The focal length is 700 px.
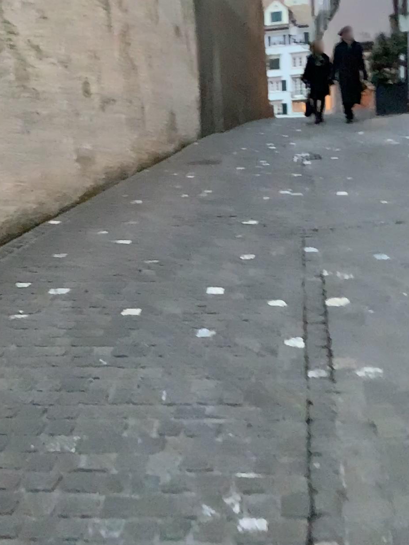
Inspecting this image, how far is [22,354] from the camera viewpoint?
10.1 feet

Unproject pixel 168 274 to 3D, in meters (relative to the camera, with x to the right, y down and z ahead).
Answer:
(-0.21, 0.01, 4.08)

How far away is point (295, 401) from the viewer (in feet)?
8.40

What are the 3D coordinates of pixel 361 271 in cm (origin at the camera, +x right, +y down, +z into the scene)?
(88, -1, 393)

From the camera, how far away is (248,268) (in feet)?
13.5

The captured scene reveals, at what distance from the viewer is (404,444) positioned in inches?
86.8

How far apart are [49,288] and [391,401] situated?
2.16m

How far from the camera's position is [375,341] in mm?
3009

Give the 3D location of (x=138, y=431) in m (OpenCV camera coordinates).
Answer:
(-0.22, 0.54, 2.39)

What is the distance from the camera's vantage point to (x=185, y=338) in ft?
10.4

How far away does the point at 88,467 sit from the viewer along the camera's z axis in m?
2.19

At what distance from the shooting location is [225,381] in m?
2.75

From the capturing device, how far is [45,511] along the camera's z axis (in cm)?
199
